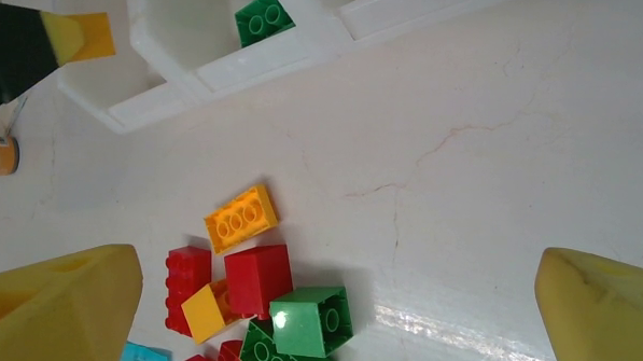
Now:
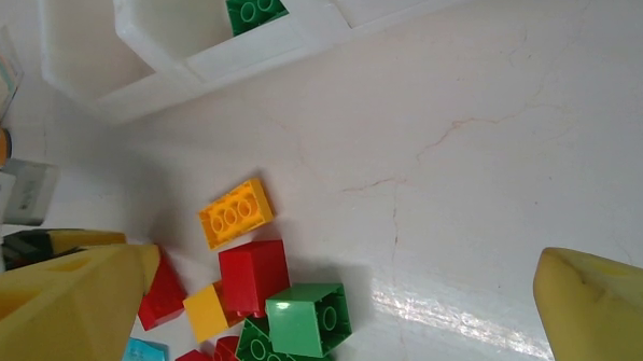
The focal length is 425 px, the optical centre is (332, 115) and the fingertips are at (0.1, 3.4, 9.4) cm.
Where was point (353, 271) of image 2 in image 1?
[354, 275]
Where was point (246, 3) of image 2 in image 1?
[254, 16]
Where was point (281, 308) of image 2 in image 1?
[285, 310]
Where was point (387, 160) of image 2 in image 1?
[388, 166]
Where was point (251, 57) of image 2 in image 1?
[258, 67]
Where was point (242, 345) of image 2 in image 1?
[246, 348]
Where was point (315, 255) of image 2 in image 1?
[318, 259]
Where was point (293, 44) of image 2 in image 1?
[299, 55]
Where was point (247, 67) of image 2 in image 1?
[254, 77]
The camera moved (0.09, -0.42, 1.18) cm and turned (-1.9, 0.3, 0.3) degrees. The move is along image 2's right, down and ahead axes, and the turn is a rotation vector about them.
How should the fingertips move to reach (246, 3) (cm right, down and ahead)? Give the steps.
Same point in image 1: (254, 16)
Lens distortion: small
With the camera's turn undone = (254, 16) rotated by (1.9, -0.3, -0.3) degrees = (250, 1)
Parallax in x = 250 - 246 = 4 px, too small to triangulate
Depth ≈ 27.7 cm
Right of the camera = (x - centre x) * depth / focal length = (246 - 332) * 27.7 / 425 = -5.6 cm
Down from the camera = (y - centre y) * depth / focal length = (3 - 115) * 27.7 / 425 = -7.3 cm
From the fingertips = (right, down, depth) - fingertips = (-5.6, -7.3, 27.7) - (0.1, 3.4, 9.4) = (-5.7, -10.7, 18.3) cm
Between the fingers? no
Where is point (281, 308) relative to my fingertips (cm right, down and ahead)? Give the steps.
Same point in image 1: (285, 310)
Lens distortion: small, but the point shifts too little to triangulate reliably
Depth ≈ 25.2 cm
Right of the camera ≈ -3.1 cm
Down from the camera ≈ 11.6 cm
From the fingertips = (right, down, depth) - fingertips = (-3.1, 11.6, 25.2) - (0.1, 3.4, 9.4) = (-3.2, 8.2, 15.8) cm
Between the fingers? no
